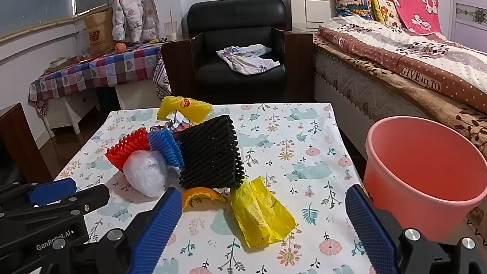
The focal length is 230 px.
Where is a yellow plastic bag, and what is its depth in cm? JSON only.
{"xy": [263, 217], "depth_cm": 21.0}
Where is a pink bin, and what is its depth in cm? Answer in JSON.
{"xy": [426, 166], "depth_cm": 35.3}
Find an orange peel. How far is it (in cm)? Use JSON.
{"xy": [203, 195], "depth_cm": 24.2}
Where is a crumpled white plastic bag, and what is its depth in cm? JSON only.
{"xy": [146, 172], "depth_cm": 24.9}
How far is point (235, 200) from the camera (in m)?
0.237
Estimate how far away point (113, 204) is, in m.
0.245
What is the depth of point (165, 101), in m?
0.304
